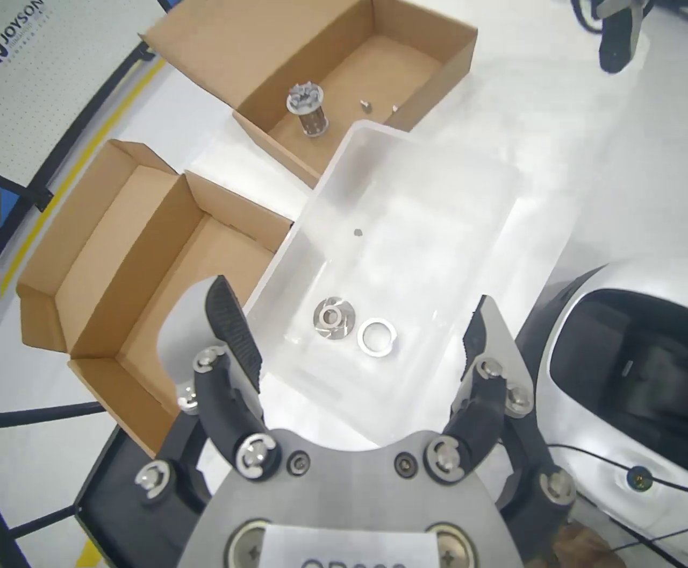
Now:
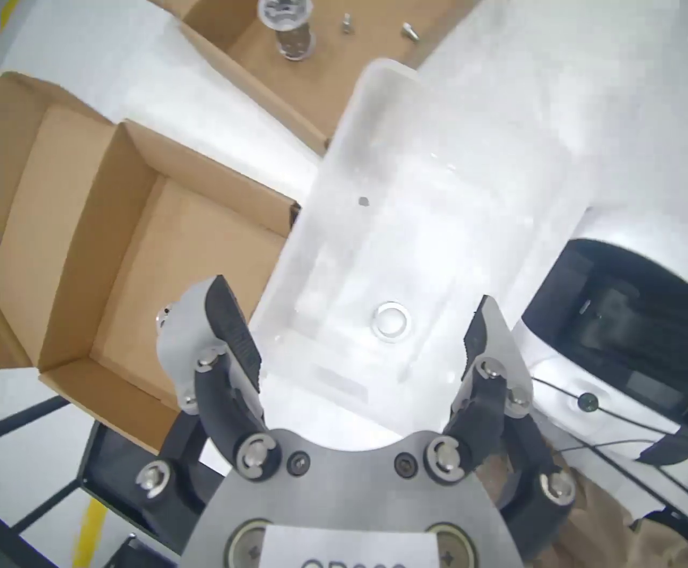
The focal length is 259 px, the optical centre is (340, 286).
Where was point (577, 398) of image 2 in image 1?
[626, 469]
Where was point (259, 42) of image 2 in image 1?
[291, 126]
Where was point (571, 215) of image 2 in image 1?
[556, 241]
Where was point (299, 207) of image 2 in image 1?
[292, 224]
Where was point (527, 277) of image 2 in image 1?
[517, 300]
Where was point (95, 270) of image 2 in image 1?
[141, 280]
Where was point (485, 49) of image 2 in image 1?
[460, 118]
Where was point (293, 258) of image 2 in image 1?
[285, 261]
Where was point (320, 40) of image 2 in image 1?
[331, 123]
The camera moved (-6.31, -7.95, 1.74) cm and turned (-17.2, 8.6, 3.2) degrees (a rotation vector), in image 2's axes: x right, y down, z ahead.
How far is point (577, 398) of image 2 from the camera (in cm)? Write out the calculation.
In image 1: (626, 469)
Lens distortion: too large to triangulate
Estimated depth ≈ 53.4 cm
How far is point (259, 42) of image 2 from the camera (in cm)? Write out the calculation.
In image 1: (291, 126)
Lens distortion: too large to triangulate
Estimated depth ≈ 29.4 cm
